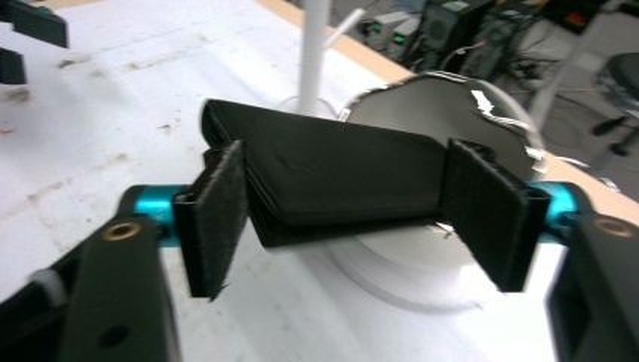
> Depth of the spot at <617, 213> from the viewer?
a: 62.1 cm b: 32.1 cm c: 233.3 cm d: 120.4 cm
b
> Depth of the spot at <348, 335> from the viewer?
a: 12.2 cm b: 21.4 cm
b
> Depth of the spot at <395, 112> from the viewer?
a: 13.1 cm b: 24.8 cm
b
> Depth of the spot at <436, 154> from the viewer?
a: 43.0 cm b: 20.7 cm c: 14.4 cm d: 29.9 cm
b
> Depth of the spot at <172, 156> from the viewer?
a: 44.5 cm b: 29.8 cm
b
